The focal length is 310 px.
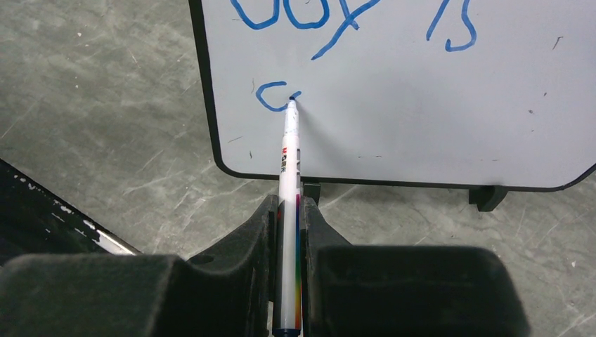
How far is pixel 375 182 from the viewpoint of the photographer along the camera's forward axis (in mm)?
245

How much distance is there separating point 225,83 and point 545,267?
33.3cm

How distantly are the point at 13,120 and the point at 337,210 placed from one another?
0.908 feet

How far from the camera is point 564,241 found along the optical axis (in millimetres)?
293

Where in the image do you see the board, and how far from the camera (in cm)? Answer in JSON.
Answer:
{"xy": [393, 91], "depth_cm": 18.0}

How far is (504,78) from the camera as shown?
0.574 ft

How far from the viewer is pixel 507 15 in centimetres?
14.8

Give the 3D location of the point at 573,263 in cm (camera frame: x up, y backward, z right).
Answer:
(-9.3, -29.3, 26.2)

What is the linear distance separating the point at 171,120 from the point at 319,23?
0.165 metres

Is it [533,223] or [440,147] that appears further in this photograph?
[533,223]

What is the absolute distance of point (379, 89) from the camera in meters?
0.178

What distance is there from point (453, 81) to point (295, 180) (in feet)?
0.370

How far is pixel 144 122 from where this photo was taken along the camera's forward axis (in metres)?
0.256

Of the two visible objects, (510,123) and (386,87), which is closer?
(386,87)

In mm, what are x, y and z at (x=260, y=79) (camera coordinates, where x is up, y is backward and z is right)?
(50, -172, -24)

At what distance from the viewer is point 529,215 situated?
0.954ft

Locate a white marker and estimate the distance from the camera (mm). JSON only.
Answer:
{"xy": [289, 203], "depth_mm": 128}

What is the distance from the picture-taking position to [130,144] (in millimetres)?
253

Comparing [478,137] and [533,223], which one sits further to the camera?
[533,223]
